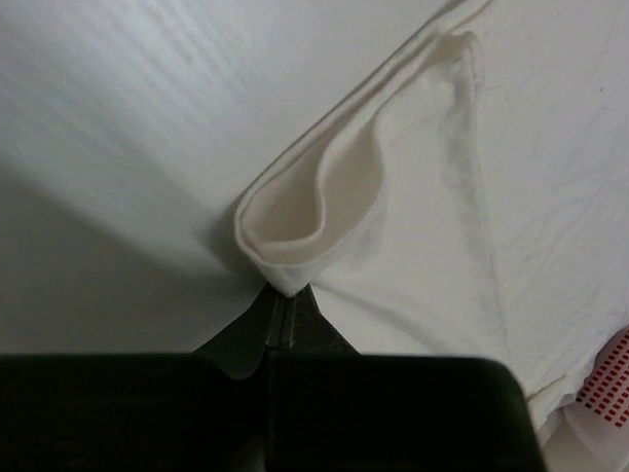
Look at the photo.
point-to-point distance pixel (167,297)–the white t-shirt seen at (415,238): 12 cm
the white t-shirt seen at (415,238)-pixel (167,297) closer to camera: pixel (167,297)
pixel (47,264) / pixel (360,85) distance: 11 cm
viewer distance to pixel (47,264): 10 cm
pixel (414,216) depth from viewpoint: 18 cm
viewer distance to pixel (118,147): 10 cm
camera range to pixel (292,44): 11 cm
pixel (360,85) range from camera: 13 cm
